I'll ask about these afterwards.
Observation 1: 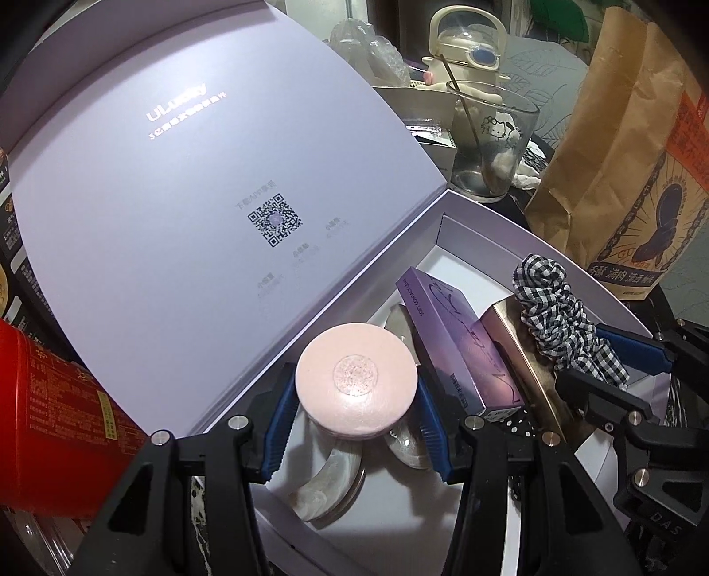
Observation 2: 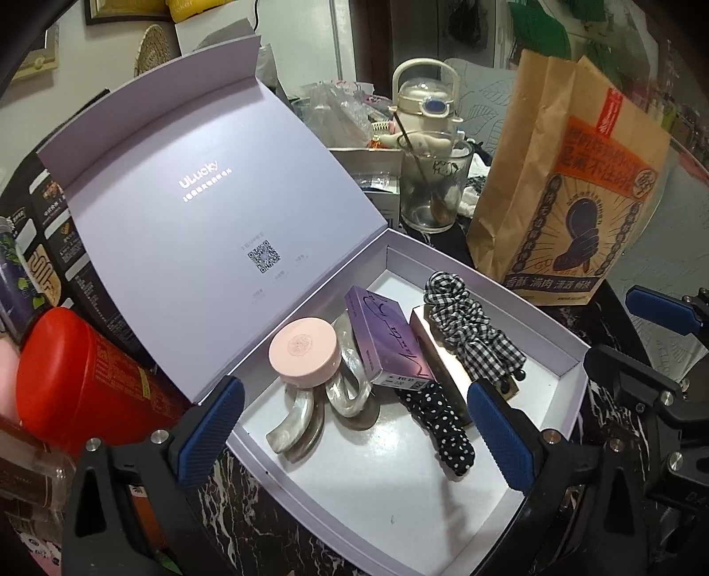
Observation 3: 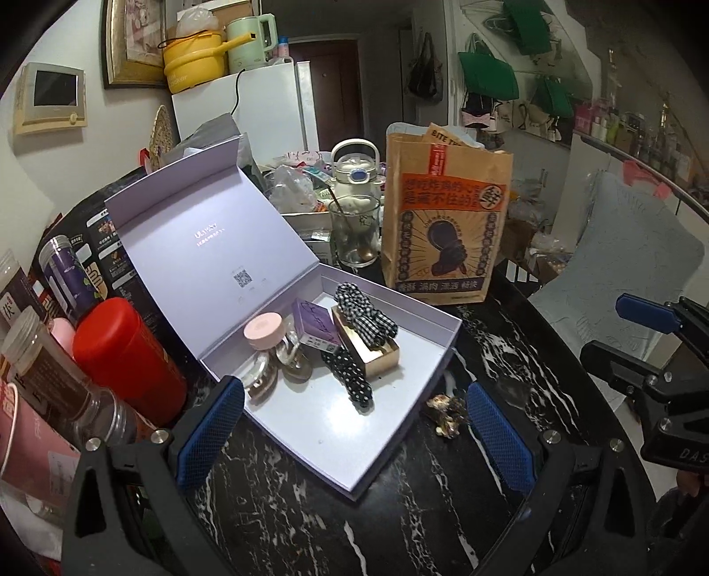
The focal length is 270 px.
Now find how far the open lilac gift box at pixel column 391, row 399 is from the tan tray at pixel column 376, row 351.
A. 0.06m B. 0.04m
A
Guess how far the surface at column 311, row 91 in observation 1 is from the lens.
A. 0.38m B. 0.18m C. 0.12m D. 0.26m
C
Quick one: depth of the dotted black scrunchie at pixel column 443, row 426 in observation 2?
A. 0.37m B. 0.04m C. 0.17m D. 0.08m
C
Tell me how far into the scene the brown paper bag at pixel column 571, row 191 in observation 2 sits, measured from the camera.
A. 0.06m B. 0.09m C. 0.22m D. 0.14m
D
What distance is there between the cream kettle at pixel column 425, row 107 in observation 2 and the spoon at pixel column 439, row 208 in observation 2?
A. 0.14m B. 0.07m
A
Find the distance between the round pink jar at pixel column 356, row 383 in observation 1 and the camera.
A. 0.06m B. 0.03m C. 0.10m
C
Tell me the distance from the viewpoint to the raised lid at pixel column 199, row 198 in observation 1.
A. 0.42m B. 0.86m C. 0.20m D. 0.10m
D
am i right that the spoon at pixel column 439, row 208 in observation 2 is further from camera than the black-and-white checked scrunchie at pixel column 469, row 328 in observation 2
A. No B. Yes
B
